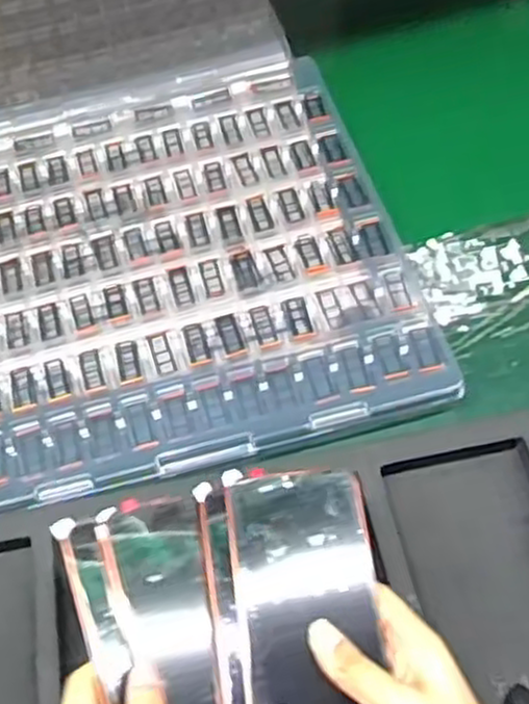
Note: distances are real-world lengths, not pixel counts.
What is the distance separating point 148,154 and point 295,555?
43.2cm

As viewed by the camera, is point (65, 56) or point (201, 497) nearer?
point (201, 497)

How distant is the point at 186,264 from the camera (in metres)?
0.66

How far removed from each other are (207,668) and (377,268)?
1.136ft

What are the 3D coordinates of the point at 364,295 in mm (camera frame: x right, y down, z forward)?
(81, -45, 639)

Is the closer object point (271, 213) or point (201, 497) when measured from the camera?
point (201, 497)

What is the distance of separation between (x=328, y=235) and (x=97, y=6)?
1.275 ft

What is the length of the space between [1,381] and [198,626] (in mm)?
267

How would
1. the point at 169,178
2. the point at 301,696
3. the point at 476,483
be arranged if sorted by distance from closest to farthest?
the point at 301,696
the point at 476,483
the point at 169,178

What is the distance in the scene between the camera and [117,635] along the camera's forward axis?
0.44m

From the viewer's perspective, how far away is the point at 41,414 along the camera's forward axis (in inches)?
23.24

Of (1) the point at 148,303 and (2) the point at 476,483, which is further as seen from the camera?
(1) the point at 148,303

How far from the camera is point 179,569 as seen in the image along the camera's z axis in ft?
1.52

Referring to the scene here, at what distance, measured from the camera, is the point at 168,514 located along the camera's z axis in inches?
18.77

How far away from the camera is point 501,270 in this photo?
0.67 metres

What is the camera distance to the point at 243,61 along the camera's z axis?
2.605ft

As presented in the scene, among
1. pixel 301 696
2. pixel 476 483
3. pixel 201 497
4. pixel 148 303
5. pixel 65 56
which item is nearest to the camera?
pixel 301 696

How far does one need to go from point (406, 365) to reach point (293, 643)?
0.800 feet

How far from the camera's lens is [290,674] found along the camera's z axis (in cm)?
42.4

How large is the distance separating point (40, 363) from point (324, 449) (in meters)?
0.23

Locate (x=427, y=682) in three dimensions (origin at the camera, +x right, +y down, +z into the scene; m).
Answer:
(0.082, 0.166, 0.400)

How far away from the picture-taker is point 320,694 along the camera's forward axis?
1.383 ft

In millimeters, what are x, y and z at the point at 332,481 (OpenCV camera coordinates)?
(41, 78, 475)
